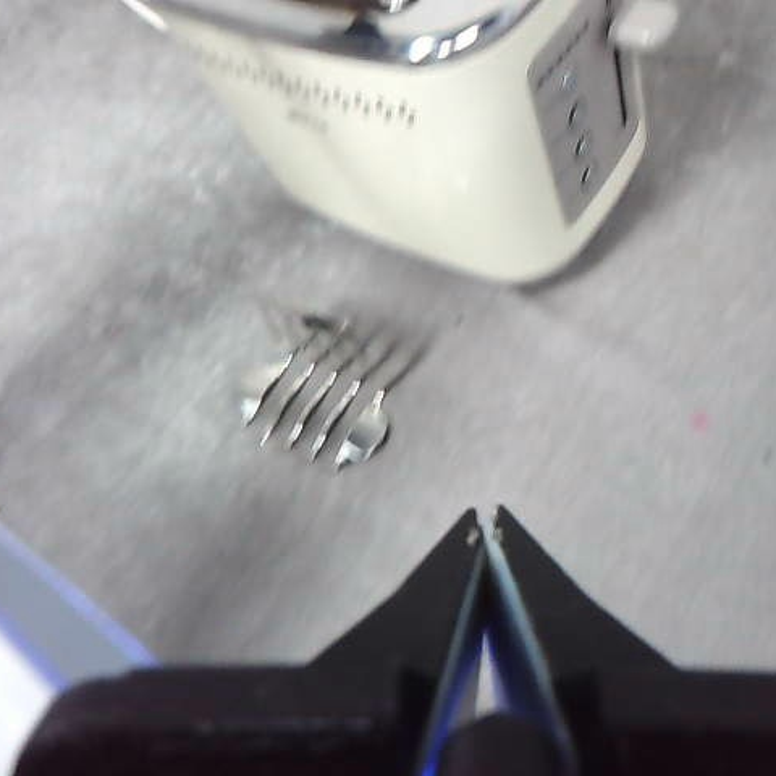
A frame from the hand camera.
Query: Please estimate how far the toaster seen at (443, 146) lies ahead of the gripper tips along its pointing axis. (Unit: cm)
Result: Close to 25.1cm.
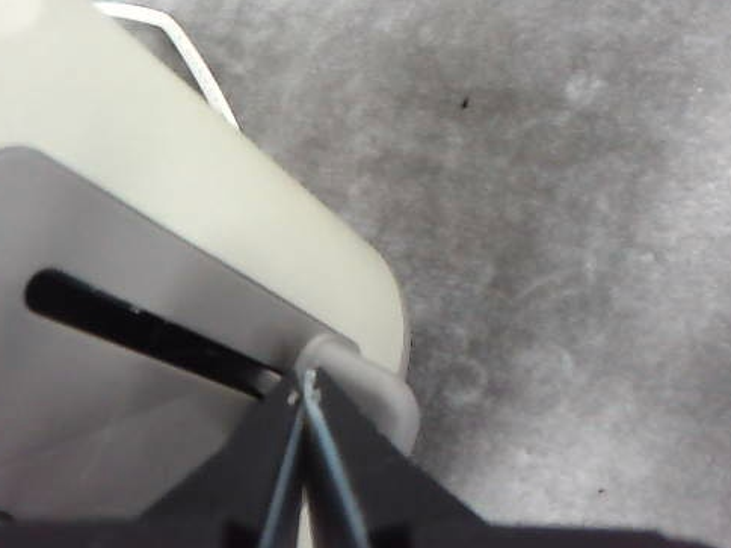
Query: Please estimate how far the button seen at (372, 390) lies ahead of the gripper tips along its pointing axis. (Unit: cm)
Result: Close to 2.1cm.
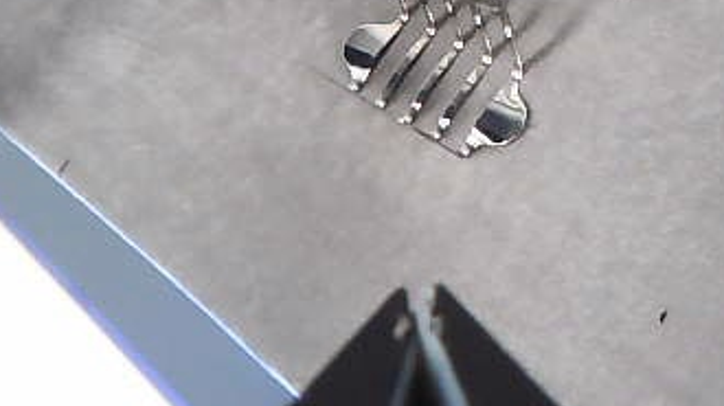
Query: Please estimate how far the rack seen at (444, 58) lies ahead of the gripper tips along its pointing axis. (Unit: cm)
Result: Close to 38.3cm.
